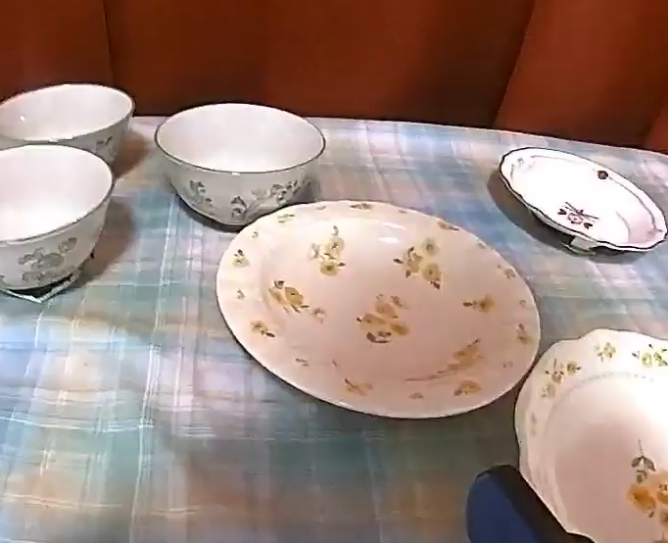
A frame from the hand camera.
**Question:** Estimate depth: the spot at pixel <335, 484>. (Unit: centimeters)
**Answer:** Around 29 cm.

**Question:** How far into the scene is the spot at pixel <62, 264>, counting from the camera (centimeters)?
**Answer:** Around 34 cm.

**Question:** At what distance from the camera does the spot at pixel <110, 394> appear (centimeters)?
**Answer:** Around 31 cm.

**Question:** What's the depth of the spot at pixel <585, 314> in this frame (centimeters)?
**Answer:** Around 44 cm.

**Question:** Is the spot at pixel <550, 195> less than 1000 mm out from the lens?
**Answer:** Yes.

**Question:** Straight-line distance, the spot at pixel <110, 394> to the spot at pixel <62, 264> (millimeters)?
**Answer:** Around 88 mm.

